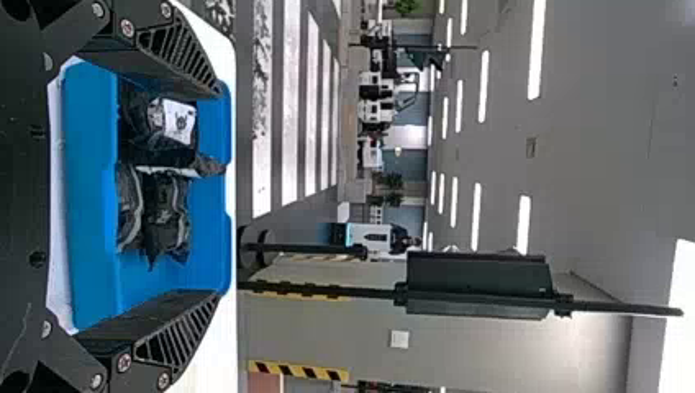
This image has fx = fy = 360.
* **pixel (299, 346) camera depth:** 2.665 metres.
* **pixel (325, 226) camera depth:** 5.809 metres.
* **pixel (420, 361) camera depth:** 2.566 metres.
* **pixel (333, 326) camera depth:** 2.622 metres.
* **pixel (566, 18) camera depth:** 3.560 metres.
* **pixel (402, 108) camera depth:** 10.346 metres.
